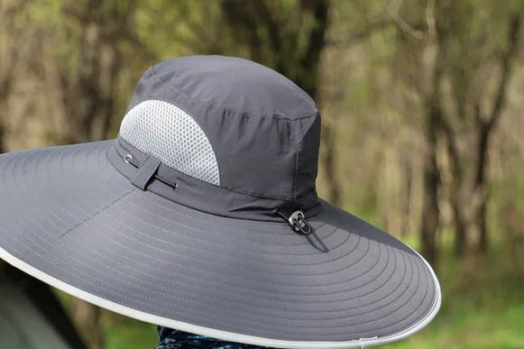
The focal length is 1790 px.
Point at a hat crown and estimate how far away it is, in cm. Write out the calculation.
Location: (227, 125)
Edges: (135, 93), (316, 158)
Span in pixels = sqrt((316 - 135)**2 + (158 - 93)**2) = 192 px
Real span ~ 17.6 cm
Depth = focal length * real span / span in pixels = 1790 * 17.6 / 192 = 164.1 cm
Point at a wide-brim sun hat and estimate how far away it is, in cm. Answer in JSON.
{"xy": [201, 218], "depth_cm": 165.6}
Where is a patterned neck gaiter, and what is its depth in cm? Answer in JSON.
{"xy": [213, 347], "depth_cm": 163.1}
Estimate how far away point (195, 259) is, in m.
1.640
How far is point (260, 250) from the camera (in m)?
1.661
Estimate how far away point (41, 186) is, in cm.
173.4
